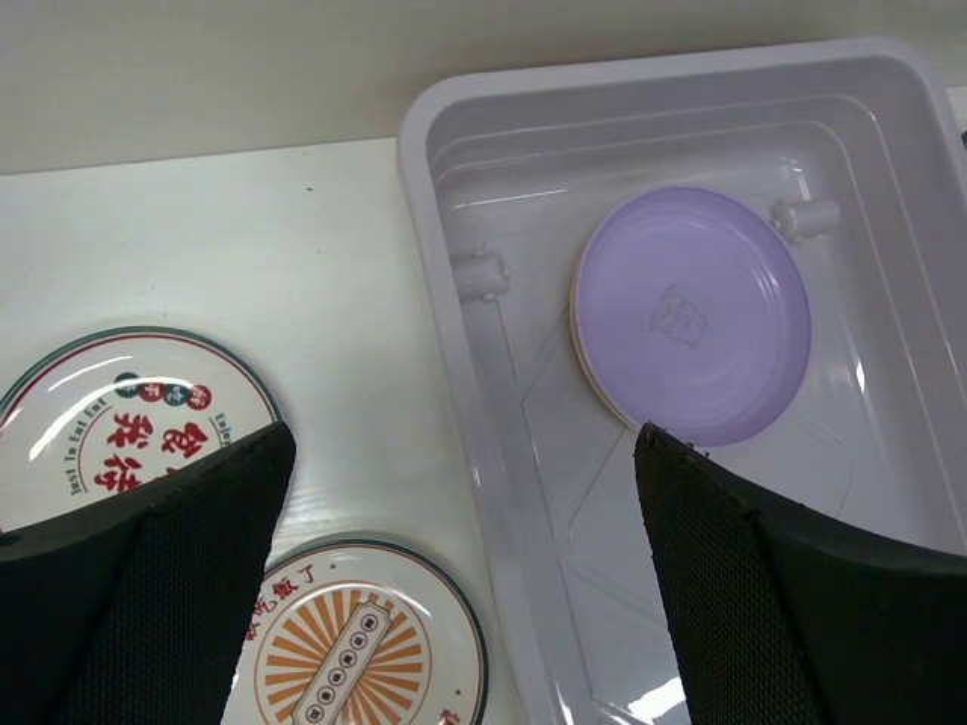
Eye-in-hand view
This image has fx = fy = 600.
How far must you still advance to be level with the translucent plastic bin at (515,159)? Use cm. Don't use digits. Thirty centimetres
How far do I need to slide sideways to line up with the translucent plastic bin at (515,159)? Use cm. Don't use digits. Right: three centimetres
The distance from the gripper fingertips to the plate at (692,325) is what? Use cm. Don't use digits. Thirty-six centimetres
